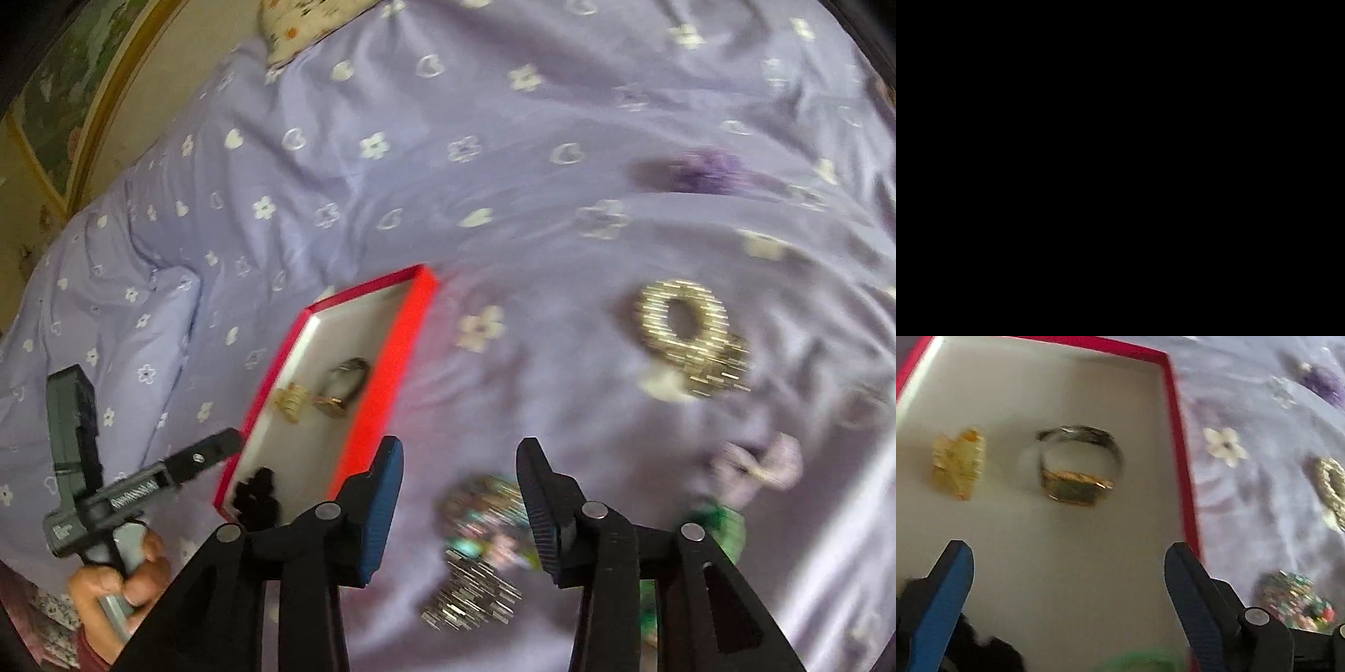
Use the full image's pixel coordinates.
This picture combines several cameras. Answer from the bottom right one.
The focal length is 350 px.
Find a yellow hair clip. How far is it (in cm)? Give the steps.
Position in the image: (957, 461)
Edge pixels: (957, 499), (959, 433)
Span in the image = sqrt((959 - 957)^2 + (499 - 433)^2) = 66 px
Actual span: about 4.2 cm
Depth = focal length * actual span / span in the image = 350 * 4.2 / 66 = 22.3 cm
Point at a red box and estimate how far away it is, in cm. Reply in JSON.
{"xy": [898, 420], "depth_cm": 23.4}
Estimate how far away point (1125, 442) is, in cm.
26.0
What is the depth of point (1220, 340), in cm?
37.4
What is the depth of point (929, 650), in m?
0.071
